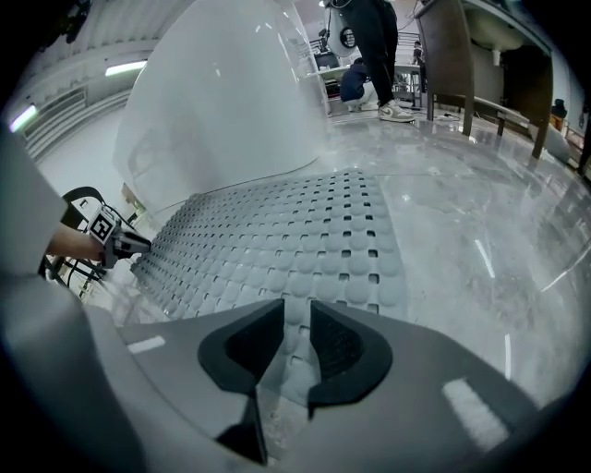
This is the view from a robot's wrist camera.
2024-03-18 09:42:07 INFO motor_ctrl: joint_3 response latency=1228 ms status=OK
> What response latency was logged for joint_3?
The logged response latency for joint_3 was 1228 ms.
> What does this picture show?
A wide-angle view from a gripper shows a grey mat with rows of holes on a shiny floor, with another gripper at the left and people and chairs in the background.
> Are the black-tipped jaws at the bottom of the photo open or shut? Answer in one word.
Open
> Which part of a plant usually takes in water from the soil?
The roots
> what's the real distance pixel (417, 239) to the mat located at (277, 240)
~16.1 centimeters.
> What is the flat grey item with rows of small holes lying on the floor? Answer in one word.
Mat
